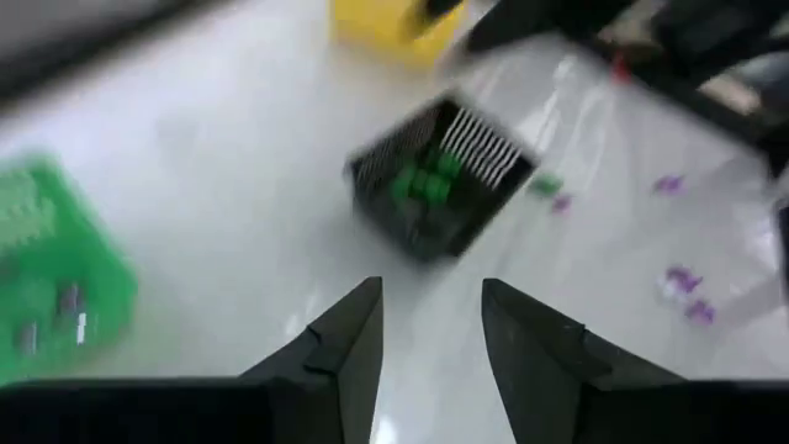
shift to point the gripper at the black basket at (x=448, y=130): right by 39 millimetres, up by 9 millimetres
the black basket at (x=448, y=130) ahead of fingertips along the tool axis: 313 millimetres
